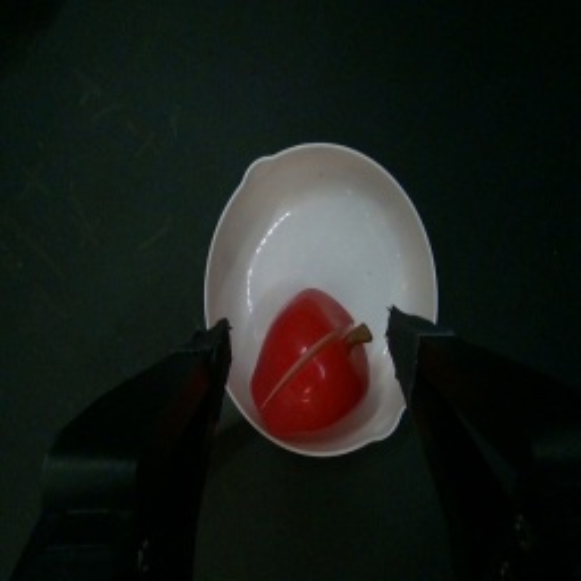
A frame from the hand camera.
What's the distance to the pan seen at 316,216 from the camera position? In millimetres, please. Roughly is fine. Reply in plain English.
Depth: 191 millimetres.
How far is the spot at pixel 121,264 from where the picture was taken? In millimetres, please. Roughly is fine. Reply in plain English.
200 millimetres, roughly.
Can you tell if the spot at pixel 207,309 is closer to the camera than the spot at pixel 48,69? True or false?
true
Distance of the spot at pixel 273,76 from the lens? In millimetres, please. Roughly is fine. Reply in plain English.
It's 206 millimetres away.
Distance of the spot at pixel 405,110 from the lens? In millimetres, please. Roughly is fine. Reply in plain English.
It's roughly 203 millimetres from the lens.
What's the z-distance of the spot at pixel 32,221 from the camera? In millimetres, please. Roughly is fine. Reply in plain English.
The camera is 203 millimetres from the spot at pixel 32,221.
